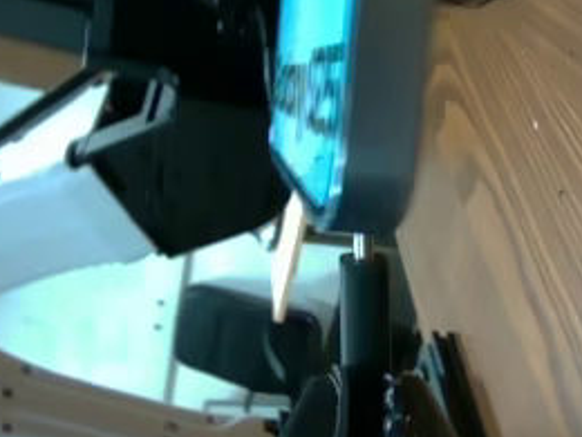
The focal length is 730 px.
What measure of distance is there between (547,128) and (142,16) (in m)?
0.318

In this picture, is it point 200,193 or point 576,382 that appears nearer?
point 200,193

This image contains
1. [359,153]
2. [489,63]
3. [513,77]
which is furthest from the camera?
[489,63]

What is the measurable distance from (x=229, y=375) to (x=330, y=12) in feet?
9.102

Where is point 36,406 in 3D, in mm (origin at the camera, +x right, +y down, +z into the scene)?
(-129, 95, 401)

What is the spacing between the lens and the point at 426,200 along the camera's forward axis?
2.342ft

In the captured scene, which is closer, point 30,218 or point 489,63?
point 30,218

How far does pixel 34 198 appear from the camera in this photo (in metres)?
0.273

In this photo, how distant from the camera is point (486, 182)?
1.859 ft

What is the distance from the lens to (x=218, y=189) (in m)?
0.260

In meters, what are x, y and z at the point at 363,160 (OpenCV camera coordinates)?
(0.006, -0.005, 0.060)

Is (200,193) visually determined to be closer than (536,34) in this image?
Yes

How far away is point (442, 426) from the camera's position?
0.259 feet

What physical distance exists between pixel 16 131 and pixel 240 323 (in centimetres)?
245.6

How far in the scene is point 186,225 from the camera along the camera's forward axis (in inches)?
10.73

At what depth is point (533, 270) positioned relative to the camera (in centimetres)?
47.1

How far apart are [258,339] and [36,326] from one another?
2.659 ft

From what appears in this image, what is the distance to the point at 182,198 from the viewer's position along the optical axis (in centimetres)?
26.3

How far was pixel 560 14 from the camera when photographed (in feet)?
1.530

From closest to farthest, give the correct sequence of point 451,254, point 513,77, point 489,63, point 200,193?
point 200,193 < point 513,77 < point 489,63 < point 451,254

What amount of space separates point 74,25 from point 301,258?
89.62 inches

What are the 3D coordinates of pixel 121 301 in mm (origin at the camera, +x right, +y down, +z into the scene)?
(-609, 296, 2796)

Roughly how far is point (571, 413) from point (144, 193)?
0.281m
